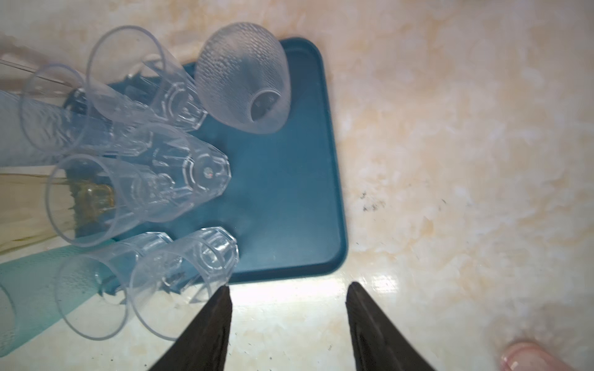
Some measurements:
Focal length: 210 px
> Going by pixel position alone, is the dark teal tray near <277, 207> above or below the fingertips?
above
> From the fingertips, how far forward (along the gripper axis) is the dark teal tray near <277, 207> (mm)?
163
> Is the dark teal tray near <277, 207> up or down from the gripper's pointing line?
down
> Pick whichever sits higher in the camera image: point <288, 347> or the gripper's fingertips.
the gripper's fingertips
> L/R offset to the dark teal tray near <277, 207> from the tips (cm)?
left 1.8
